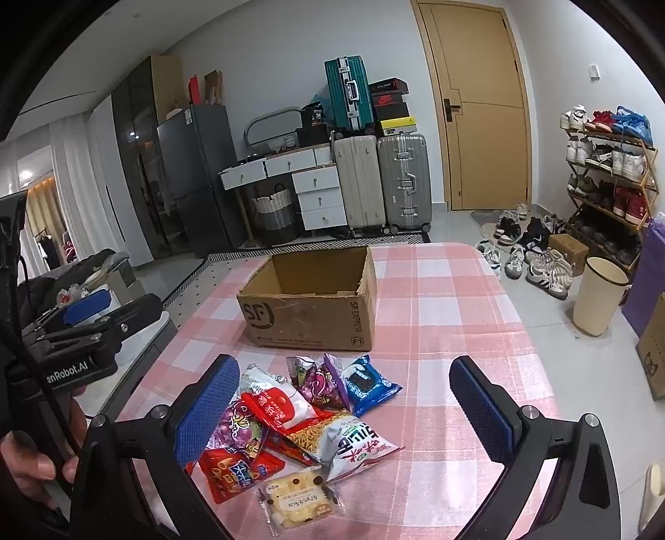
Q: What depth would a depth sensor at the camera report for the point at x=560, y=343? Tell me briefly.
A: Estimated at 853 millimetres.
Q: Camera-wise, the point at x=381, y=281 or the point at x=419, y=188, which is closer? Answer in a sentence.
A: Pretty sure it's the point at x=381, y=281.
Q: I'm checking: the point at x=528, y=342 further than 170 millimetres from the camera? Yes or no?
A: Yes
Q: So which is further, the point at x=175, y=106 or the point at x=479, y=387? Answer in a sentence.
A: I think the point at x=175, y=106.
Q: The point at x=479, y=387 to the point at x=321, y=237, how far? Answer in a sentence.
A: My estimate is 2216 millimetres.
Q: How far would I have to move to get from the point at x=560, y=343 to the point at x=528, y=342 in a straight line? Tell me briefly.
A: 886 millimetres
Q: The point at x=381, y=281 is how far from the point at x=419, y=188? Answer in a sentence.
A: That's roughly 1558 millimetres.
